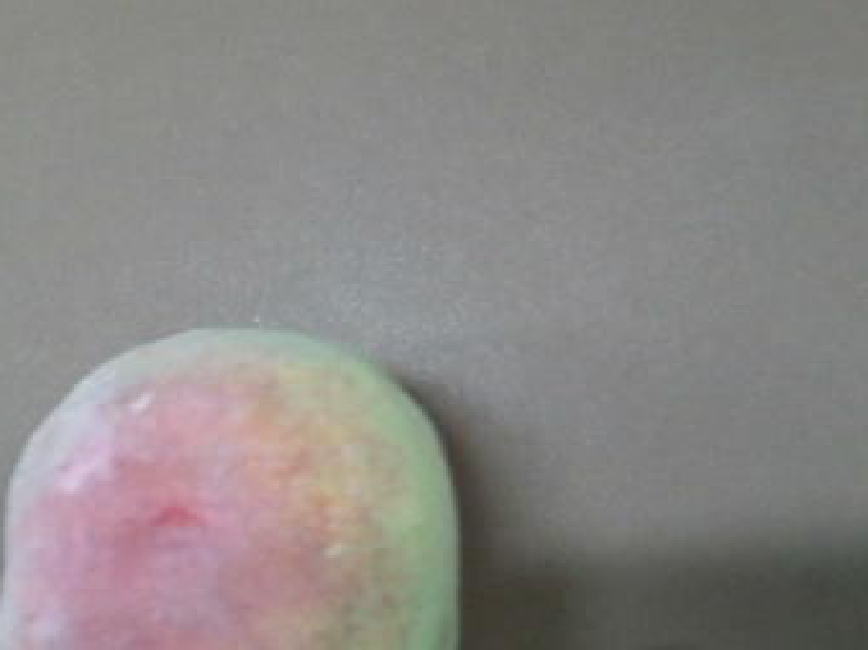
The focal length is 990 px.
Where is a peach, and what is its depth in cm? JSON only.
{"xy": [224, 618], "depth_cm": 12.6}
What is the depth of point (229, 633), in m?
0.126
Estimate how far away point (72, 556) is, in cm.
13.2
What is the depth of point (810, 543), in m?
0.173
